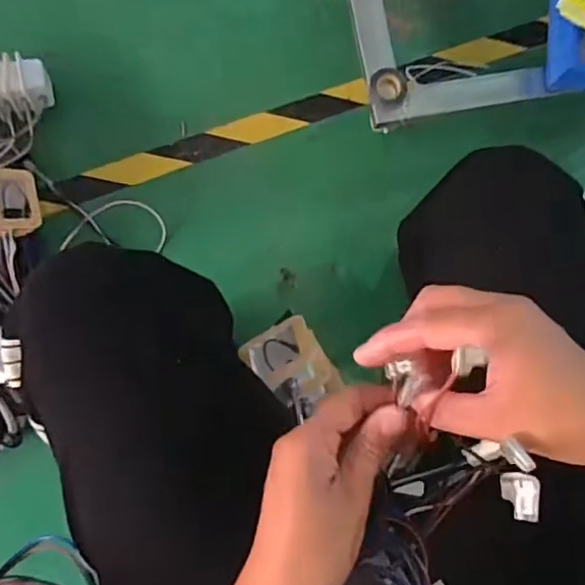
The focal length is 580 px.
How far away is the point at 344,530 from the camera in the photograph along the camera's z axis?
0.281 m

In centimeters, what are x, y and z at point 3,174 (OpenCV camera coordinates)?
(-37.7, -15.3, 81.5)

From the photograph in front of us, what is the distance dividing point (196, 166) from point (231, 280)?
188 millimetres

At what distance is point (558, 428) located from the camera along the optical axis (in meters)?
0.259

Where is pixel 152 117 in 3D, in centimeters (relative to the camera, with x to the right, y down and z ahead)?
(-23.1, -29.1, 101.8)

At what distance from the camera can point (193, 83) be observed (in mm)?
1010

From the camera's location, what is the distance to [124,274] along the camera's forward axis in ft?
1.385

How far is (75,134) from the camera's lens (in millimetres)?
1021

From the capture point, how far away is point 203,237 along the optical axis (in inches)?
37.27

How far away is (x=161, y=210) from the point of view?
94.6 cm

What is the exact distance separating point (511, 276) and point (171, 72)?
766mm

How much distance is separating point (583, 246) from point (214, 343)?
0.959ft

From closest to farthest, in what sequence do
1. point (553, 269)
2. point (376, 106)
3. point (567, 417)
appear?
point (567, 417), point (553, 269), point (376, 106)

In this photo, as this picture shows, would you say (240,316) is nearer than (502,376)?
No

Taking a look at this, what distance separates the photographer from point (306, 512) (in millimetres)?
284

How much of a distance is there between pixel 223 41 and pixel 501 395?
892 mm

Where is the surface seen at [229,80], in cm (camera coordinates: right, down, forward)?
(-10.2, -35.2, 100.6)

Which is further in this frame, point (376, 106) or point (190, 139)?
point (190, 139)

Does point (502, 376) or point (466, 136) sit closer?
point (502, 376)

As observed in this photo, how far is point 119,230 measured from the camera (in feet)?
3.090

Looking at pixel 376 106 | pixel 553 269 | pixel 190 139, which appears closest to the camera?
pixel 553 269

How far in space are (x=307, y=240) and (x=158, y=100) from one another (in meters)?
0.349

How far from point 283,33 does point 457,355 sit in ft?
2.874
